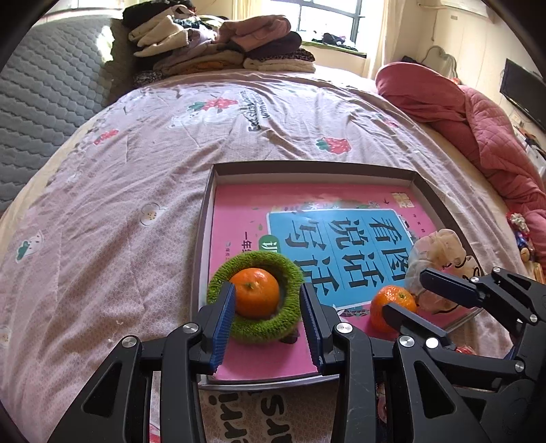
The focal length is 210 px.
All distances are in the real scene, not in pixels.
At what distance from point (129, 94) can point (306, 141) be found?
727 millimetres

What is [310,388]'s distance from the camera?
0.121 metres

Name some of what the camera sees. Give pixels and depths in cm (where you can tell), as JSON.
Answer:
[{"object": "small plush toy", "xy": [440, 252], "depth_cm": 15.5}, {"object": "shallow grey box", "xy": [307, 166], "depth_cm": 25.0}, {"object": "red quilt", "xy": [478, 119]}, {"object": "orange", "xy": [254, 292], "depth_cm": 13.9}, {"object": "green knitted ring", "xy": [273, 323]}, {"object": "pink floral bedsheet", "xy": [136, 170], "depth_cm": 25.7}]

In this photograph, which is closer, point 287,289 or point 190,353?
point 190,353

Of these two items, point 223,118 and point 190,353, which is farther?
point 223,118

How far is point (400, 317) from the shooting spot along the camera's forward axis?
106mm

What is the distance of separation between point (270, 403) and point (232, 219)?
0.174m

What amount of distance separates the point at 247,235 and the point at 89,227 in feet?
0.661

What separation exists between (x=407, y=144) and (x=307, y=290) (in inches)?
18.38

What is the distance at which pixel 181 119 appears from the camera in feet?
1.176

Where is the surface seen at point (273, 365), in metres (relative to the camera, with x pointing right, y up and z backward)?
(0.003, -0.095, -0.131)

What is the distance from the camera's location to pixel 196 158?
274 millimetres

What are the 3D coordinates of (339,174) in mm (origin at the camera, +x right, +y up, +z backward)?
(91, 78, -259)

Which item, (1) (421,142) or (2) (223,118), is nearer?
(2) (223,118)

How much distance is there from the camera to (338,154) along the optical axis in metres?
0.320

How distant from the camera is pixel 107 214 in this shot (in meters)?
0.203

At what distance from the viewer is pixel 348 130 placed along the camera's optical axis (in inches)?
15.01

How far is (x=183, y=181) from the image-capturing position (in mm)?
245
